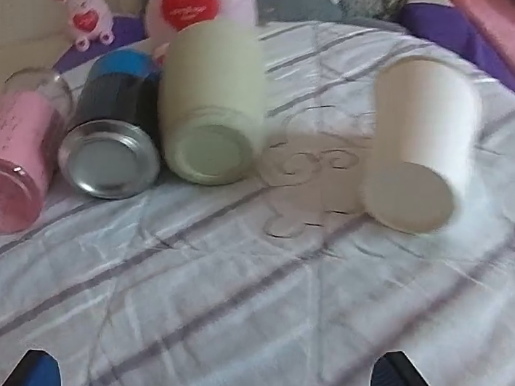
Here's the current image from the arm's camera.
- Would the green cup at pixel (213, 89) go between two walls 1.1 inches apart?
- no
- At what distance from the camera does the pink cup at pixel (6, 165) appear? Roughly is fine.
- 10 inches
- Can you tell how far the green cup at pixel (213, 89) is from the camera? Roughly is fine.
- 10 inches
